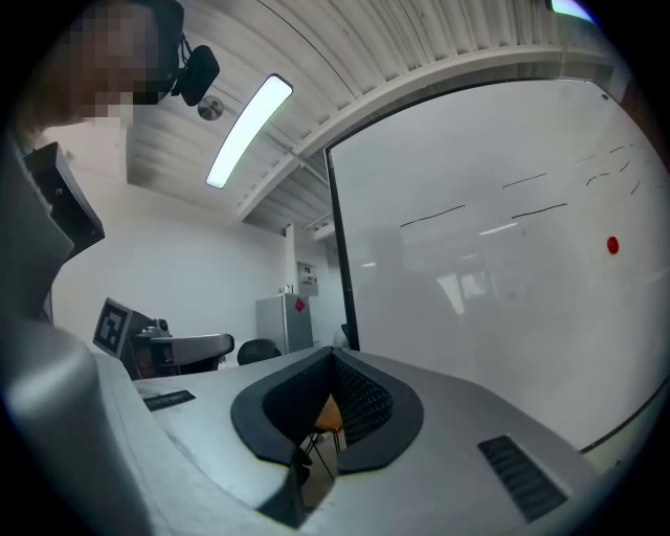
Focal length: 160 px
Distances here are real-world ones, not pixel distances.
<question>Give an estimate of the distance between the spot at (x=252, y=251) and the spot at (x=238, y=219). A rough figure will do. Tell me briefly.</question>
<answer>Just about 67 centimetres.</answer>
<question>If you measured from the camera, would the spot at (x=241, y=216) or the spot at (x=262, y=130) be closer? Answer in a sentence.</question>
<answer>The spot at (x=262, y=130) is closer to the camera.</answer>
<question>Could you estimate how far the spot at (x=252, y=251) is from the camera? A rough figure will do. Answer in a sentence.</question>
<answer>It's 272 centimetres away.</answer>
<question>Depth estimate for the spot at (x=451, y=251), please. A rough figure will do. Answer in a sentence.</question>
<answer>The camera is 25 centimetres from the spot at (x=451, y=251).</answer>
<question>If you measured from the camera, how much farther would the spot at (x=231, y=196) be than the spot at (x=347, y=241)? A rough figure will do. Answer in a sentence.</question>
<answer>It's 190 centimetres farther away.</answer>
<question>Say the depth of the spot at (x=238, y=219). A rough figure will do. Answer in a sentence.</question>
<answer>The depth is 261 centimetres.</answer>
